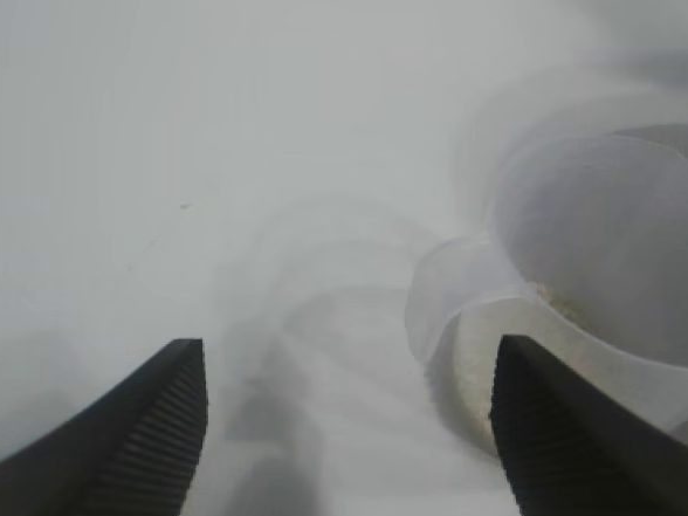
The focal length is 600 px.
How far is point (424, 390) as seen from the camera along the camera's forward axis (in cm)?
19.7

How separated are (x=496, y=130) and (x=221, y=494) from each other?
198 millimetres

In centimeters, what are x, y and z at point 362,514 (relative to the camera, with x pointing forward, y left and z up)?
(17.3, -0.5, -7.2)

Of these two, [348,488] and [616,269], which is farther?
[616,269]

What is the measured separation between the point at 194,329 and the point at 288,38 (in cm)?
18.7

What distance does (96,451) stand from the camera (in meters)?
0.081

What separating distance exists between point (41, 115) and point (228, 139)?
8.6cm

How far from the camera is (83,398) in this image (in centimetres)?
19.2

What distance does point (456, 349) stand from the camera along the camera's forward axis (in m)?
0.207

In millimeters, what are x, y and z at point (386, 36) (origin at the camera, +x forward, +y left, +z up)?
(330, -24, 122)

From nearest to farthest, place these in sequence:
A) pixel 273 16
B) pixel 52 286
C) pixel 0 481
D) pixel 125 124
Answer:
1. pixel 0 481
2. pixel 52 286
3. pixel 125 124
4. pixel 273 16

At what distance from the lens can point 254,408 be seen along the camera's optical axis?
0.192 metres

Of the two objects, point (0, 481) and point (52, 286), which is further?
point (52, 286)

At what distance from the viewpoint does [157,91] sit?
29.1 cm

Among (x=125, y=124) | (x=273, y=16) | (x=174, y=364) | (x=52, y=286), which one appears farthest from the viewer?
(x=273, y=16)

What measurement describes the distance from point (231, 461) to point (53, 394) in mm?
61

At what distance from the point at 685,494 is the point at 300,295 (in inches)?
6.31

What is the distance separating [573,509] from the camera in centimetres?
8.7

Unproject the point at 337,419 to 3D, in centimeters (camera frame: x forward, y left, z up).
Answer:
(19.1, 0.2, -5.0)

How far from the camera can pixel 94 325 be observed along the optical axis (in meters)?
0.208

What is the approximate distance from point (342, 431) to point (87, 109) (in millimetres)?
193

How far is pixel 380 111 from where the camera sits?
288 millimetres

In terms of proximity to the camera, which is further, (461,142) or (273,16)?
(273,16)
